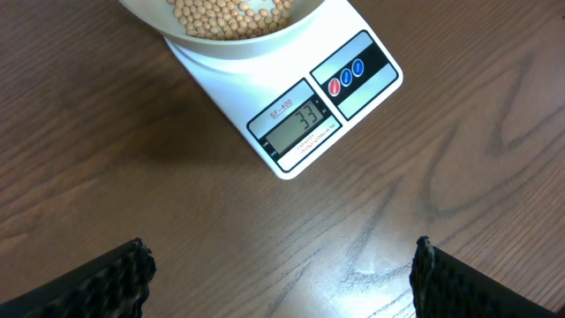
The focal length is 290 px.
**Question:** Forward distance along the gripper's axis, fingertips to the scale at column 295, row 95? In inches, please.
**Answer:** 7in

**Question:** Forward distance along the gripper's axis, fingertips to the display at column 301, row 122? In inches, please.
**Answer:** 7in

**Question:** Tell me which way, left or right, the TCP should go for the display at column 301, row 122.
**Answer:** Right

